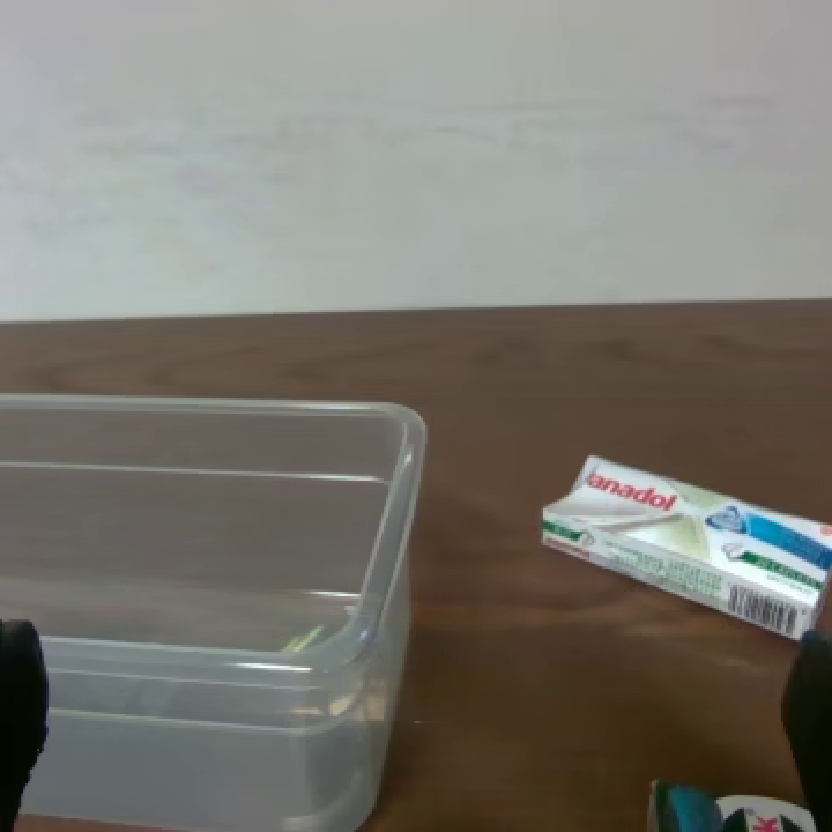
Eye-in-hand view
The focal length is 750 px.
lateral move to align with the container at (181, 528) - left by 106 mm
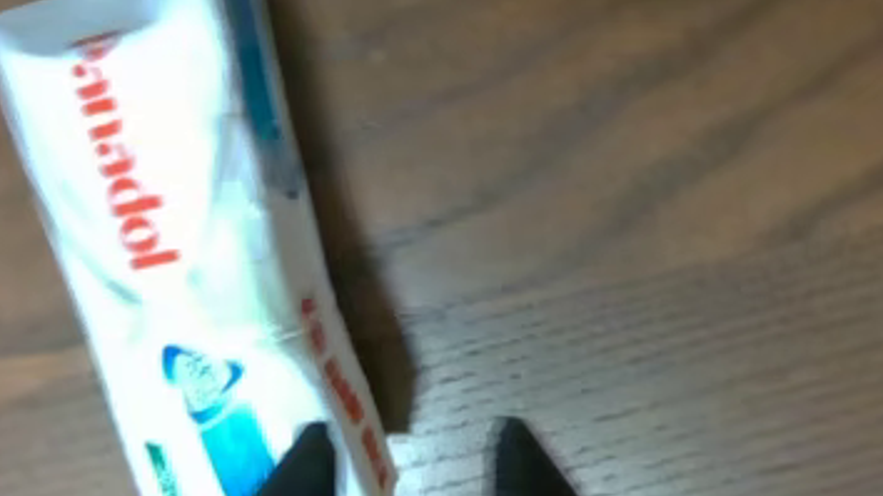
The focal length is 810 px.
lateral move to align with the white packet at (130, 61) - left by 51 mm
